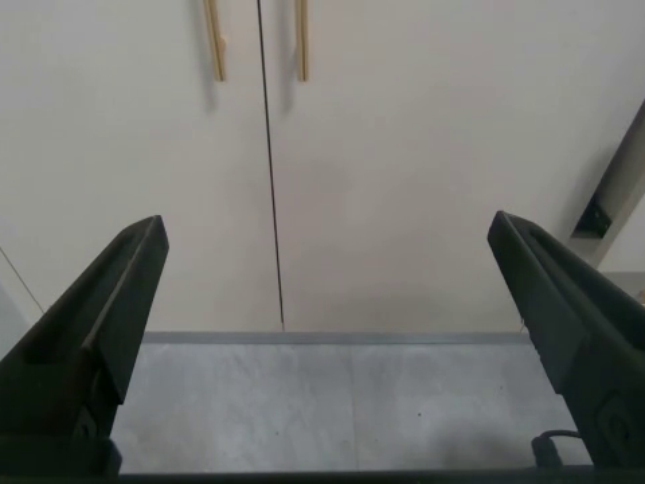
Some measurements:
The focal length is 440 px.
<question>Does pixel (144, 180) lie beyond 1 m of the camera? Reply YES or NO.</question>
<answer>NO.</answer>
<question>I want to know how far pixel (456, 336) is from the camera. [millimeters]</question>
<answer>Pixel (456, 336) sits about 846 mm away.</answer>
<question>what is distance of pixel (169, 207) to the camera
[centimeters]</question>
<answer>Roughly 55.8 cm from the viewpoint.</answer>
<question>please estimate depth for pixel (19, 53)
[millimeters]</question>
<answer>Maybe 417 mm.</answer>
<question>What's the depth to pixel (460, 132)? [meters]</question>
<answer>Roughly 0.501 m.</answer>
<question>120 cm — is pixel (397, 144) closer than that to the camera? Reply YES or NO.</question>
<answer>YES.</answer>
